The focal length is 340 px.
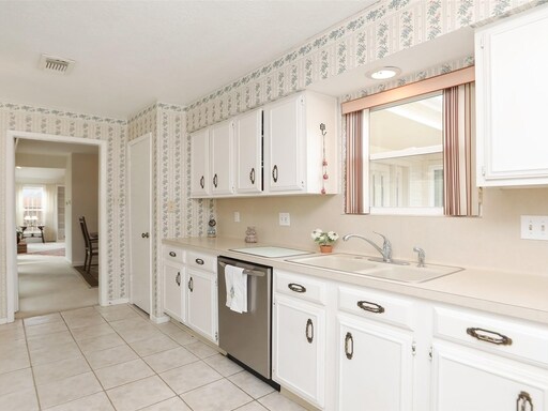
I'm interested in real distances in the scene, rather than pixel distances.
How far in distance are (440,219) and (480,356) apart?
0.90 m

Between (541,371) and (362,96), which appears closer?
(541,371)

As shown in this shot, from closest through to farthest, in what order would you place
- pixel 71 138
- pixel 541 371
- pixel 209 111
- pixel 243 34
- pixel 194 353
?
pixel 541 371, pixel 243 34, pixel 194 353, pixel 209 111, pixel 71 138

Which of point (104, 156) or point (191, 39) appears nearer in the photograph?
point (191, 39)

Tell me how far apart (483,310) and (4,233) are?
436 centimetres

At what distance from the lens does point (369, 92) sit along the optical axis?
2.40 m

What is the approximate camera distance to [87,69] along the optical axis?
9.23 feet

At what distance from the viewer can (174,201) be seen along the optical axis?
3753 mm

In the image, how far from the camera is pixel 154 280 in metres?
3.74

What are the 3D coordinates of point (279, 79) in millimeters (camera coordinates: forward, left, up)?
(2612, -45, 953)

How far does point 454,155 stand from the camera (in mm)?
1998

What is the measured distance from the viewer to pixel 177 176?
12.4 ft

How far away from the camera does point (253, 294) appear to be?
236 cm

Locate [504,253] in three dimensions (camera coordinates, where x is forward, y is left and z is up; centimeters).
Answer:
(178, -119, -25)

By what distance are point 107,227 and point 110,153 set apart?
0.94 m

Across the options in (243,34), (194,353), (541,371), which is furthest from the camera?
(194,353)

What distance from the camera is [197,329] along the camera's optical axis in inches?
120

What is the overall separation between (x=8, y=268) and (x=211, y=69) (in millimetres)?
3062

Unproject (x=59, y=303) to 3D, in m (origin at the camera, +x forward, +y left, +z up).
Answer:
(4.38, 2.74, -1.25)

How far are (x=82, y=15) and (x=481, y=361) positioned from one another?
8.75ft

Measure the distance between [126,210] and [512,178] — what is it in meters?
4.14

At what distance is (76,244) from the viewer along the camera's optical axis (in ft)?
24.2

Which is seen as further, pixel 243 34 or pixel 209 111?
pixel 209 111
